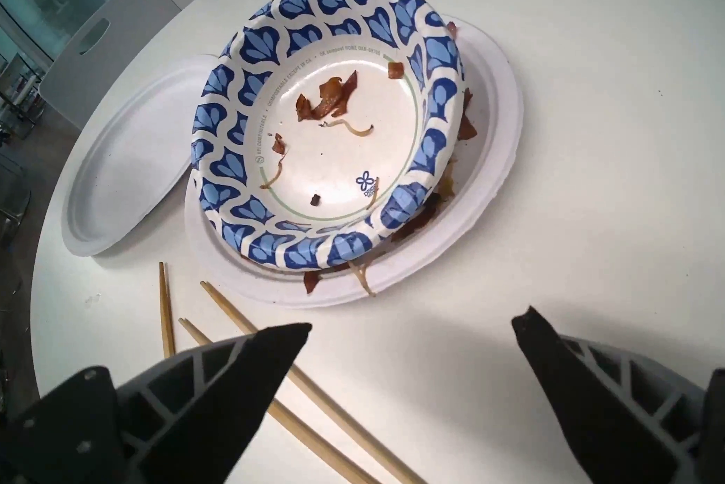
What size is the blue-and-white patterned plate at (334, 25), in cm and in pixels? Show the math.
Actual span ~ 17.5 cm
Edge pixels: (221, 236), (431, 7)
Apparent span = sqrt((431 - 221)**2 + (236 - 7)**2) = 311 px
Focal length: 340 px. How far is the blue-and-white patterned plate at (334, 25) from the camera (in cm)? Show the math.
Distance from the camera = focal length * actual span / apparent span = 340 * 17.5 / 311 = 19.1 cm
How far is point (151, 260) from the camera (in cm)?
26.3
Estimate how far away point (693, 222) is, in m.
0.163
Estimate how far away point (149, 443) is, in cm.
5.1
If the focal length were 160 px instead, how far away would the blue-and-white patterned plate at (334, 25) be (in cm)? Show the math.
Distance from the camera = focal length * actual span / apparent span = 160 * 17.5 / 311 = 9.0 cm
